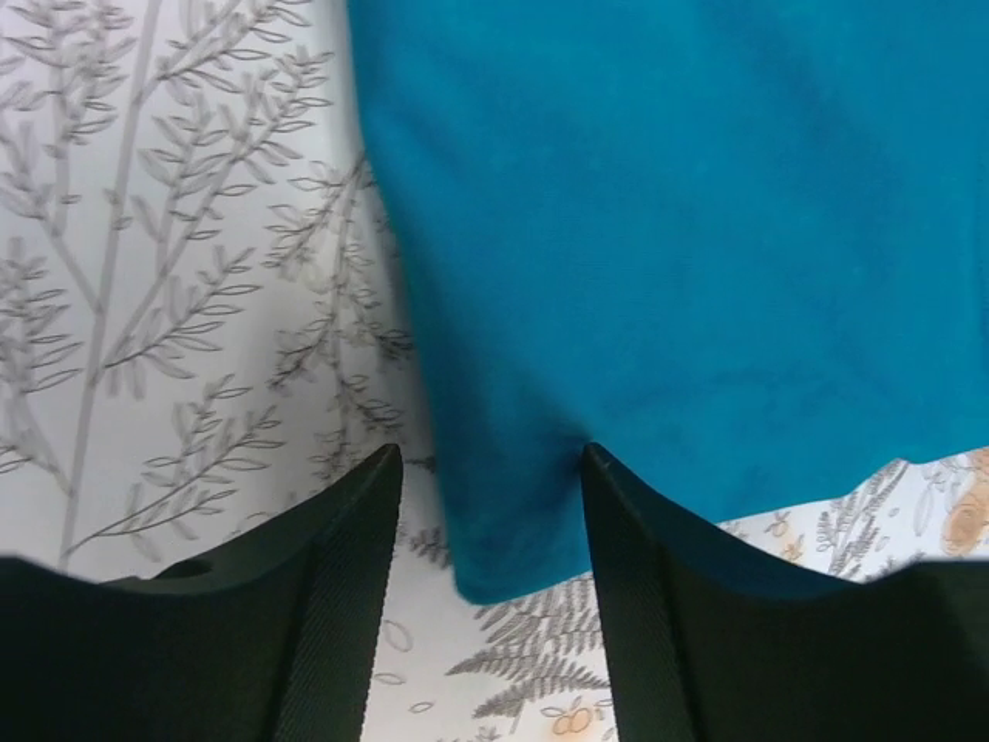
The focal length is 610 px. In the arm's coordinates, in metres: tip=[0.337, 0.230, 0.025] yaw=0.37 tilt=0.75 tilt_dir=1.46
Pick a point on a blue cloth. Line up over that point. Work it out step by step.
Blue cloth: pixel (688, 220)
Going straight down, the gripper lands at: (480, 448)
Error right in the image ≈ 0.059 m
Error up in the image ≈ 0.056 m
Image right, in the arm's axes = (cos(yaw), sin(yaw)) = (cos(0.37), sin(0.37)) = (0.932, 0.362)
Image up, in the arm's axes = (-sin(yaw), cos(yaw)) = (-0.362, 0.932)
Move = error right × image right + error up × image up = 0.059 × (0.932, 0.362) + 0.056 × (-0.362, 0.932) = (0.035, 0.074) m
New position = tip + move = (0.337, 0.230) + (0.035, 0.074) = (0.372, 0.304) m
Distance to move = √(0.035² + 0.074²) = 0.082 m
Already lined up (within 0.02 m)? 0.082 ≥ 0.02, so no
